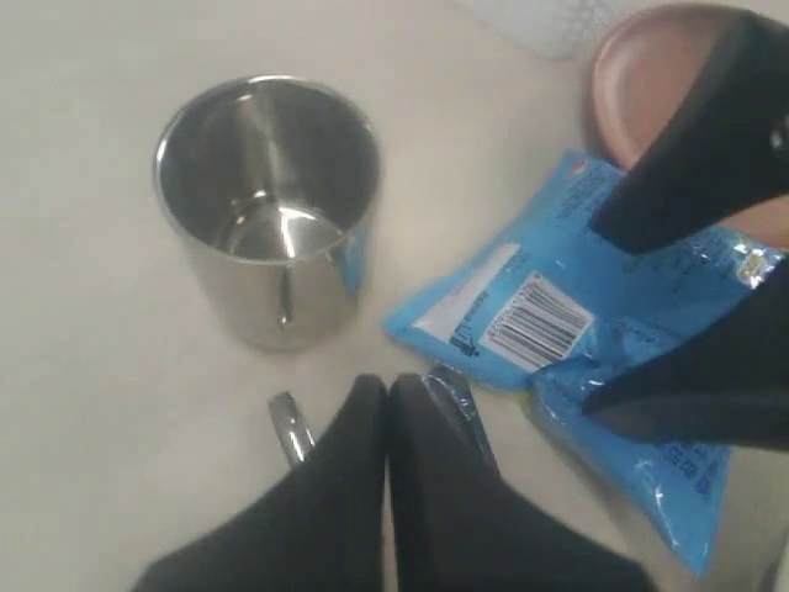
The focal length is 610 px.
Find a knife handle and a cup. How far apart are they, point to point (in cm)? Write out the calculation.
Knife handle: pixel (286, 426), depth ≈ 21.8 cm
Cup: pixel (271, 210), depth ≈ 23.7 cm
Offset across the image ≈ 8.0 cm
Depth offset = 23.7 − 21.8 = 1.9 cm
Straight-line distance = √(offset across the image² + depth offset²) = √(8.0² + 1.9²) = 8.2 cm
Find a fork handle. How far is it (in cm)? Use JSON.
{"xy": [449, 389], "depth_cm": 22.8}
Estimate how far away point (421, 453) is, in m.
0.085
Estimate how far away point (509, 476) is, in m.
0.216
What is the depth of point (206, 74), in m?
0.297
